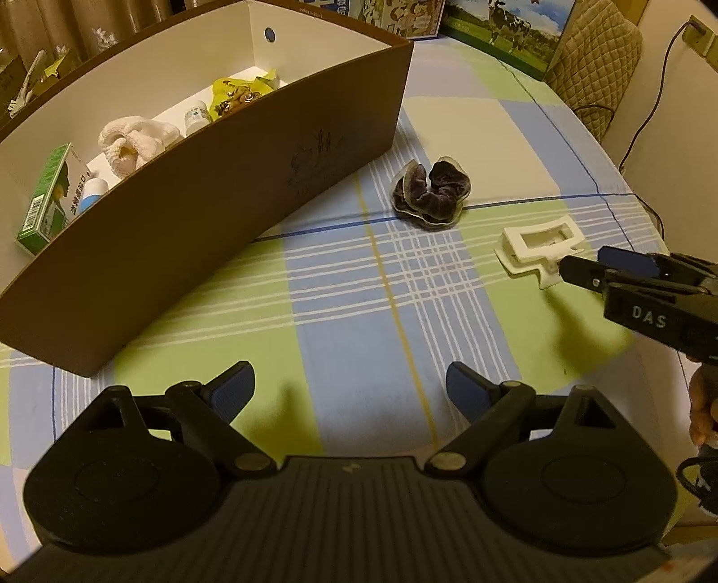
Checking: how far is the point at (153, 287) from the brown cardboard box at (216, 180) (cm)?
Answer:
Approximately 8.6 cm.
Quick one: depth of the brown cardboard box at (216, 180) (cm)?
Answer:
Approximately 17.6 cm.
depth of the point at (153, 287) relative to the point at (240, 137), how much more
Answer in cm.
Answer:
Approximately 3.1 cm.
Depth to the point at (388, 356), please. Answer in cm.
Answer:
Approximately 22.2 cm.
Estimate the distance from the camera to the point at (430, 195). Answer in cm.
Answer:
Approximately 24.4 cm.
At what distance from the camera does the point at (510, 105) appear (cm)?
Answer:
Approximately 37.2 cm.
